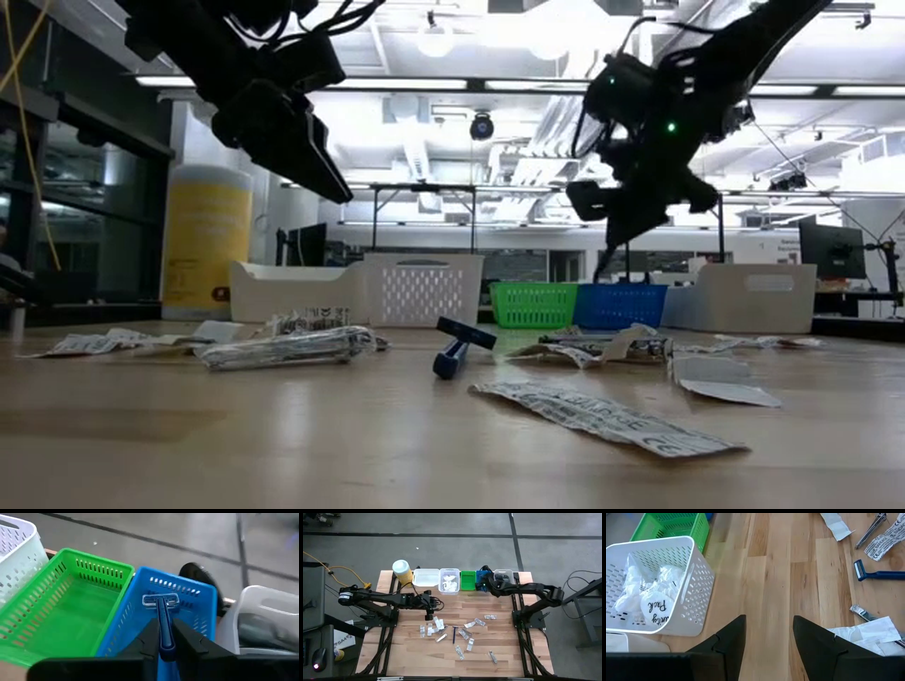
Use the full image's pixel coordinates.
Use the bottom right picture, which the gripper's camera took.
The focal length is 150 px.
> How far is the sachets at x=868, y=631 from where the fingertips are, in millimetres?
154 mm
> L/R offset to the white perforated basket at x=657, y=582 from the tips, in millimetres?
Left 170 mm
> what's the forward distance to the white perforated basket at x=657, y=582 from the fingertips along the gripper's pointing direction
In millimetres, please.
138 mm
